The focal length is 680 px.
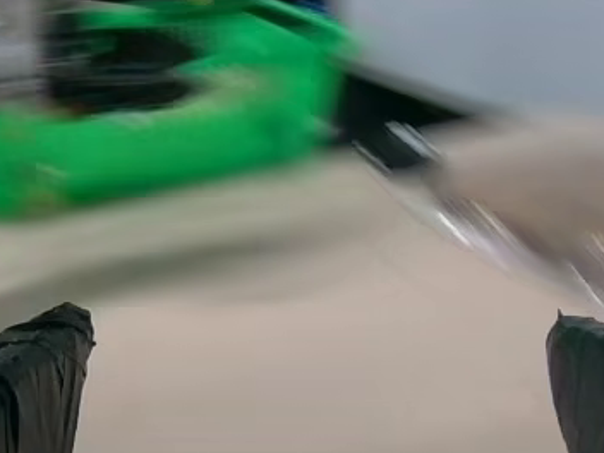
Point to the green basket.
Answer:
(169, 98)

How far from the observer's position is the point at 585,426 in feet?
0.298

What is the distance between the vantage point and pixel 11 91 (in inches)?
15.19

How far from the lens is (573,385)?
0.312 ft

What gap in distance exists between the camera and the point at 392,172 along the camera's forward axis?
26.35 inches
